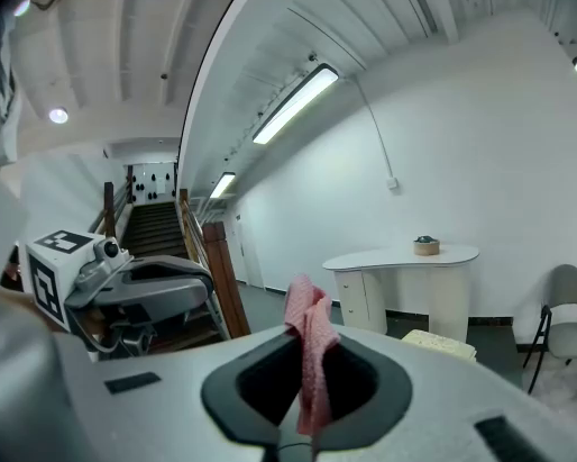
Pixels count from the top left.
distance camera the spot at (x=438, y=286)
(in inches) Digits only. 31
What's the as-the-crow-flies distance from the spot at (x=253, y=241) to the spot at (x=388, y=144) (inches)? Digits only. 127
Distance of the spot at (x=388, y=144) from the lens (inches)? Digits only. 52
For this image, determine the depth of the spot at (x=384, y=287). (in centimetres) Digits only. 152
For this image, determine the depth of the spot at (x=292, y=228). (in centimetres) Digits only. 262
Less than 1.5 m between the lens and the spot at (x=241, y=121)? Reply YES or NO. NO.
